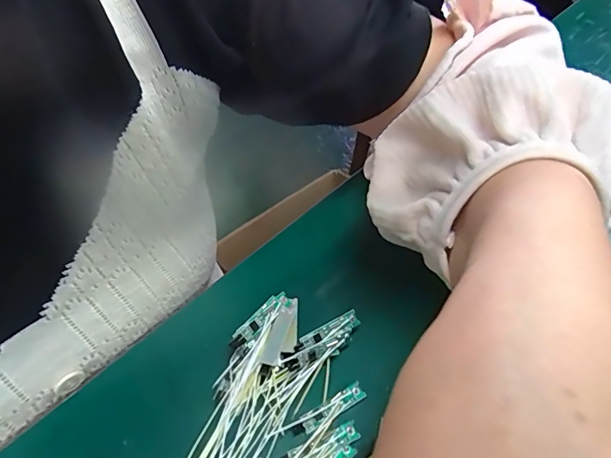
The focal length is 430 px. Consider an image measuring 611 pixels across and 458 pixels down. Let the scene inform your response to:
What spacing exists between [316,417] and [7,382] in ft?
0.470

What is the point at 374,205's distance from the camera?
0.204m

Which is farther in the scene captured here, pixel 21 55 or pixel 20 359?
pixel 20 359

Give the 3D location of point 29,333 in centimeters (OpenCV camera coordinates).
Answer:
(-12.8, 4.8, 20.2)

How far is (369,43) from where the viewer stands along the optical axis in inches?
9.09

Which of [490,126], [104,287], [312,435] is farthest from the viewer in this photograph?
[104,287]

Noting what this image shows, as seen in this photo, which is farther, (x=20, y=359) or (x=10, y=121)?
(x=20, y=359)

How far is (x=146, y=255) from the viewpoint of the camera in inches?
8.97

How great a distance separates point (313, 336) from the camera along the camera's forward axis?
215 millimetres

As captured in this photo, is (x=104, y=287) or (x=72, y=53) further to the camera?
(x=104, y=287)

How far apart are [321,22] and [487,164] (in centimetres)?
12.0

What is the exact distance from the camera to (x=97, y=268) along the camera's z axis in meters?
0.212

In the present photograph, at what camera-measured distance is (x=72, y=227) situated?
19.8 centimetres

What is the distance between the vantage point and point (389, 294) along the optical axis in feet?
0.799

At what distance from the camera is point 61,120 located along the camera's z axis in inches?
7.31

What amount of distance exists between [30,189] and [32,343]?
0.240 ft

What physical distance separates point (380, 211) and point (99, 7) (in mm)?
147

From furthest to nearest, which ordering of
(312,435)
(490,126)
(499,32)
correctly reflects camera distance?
(499,32) > (312,435) > (490,126)

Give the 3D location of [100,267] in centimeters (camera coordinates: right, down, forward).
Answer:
(-10.0, 1.9, 21.3)

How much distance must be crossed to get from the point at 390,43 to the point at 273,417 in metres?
0.199

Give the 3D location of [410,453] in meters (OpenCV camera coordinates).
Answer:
(0.020, 0.043, 0.081)

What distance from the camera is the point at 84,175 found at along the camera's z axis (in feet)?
0.644

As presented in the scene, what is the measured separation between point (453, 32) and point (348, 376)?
0.666ft
